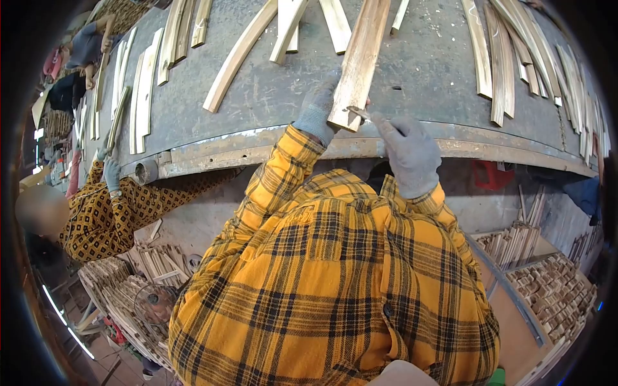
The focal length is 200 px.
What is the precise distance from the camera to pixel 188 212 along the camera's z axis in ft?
5.204

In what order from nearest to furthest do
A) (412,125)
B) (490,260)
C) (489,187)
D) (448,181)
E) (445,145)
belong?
(412,125), (445,145), (490,260), (489,187), (448,181)

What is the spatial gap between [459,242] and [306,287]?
11.51 inches

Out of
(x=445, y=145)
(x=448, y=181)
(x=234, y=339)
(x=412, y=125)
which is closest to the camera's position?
(x=234, y=339)

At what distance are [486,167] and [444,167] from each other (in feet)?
1.146

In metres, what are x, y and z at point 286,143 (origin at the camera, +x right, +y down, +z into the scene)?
(-0.038, -0.080, 0.262)

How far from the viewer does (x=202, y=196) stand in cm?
153.2

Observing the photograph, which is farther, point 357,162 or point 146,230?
point 146,230

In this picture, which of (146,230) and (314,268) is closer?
(314,268)

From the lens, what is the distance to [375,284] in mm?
157

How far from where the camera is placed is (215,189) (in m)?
1.492

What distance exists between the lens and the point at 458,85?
0.330 meters

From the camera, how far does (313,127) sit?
245 mm

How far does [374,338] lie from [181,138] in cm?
65.8

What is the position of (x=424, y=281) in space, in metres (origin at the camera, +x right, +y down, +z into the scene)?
(0.105, 0.076, 0.157)

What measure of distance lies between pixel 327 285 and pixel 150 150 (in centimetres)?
75.1

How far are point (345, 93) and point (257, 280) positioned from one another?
0.257 m

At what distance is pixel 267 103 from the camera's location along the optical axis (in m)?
0.434

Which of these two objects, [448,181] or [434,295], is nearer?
[434,295]

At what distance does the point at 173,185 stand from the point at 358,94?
0.910 meters

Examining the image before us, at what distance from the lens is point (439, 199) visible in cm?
26.2

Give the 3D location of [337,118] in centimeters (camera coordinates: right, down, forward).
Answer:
(3.1, -11.6, 25.7)

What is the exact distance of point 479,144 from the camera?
35.8 centimetres
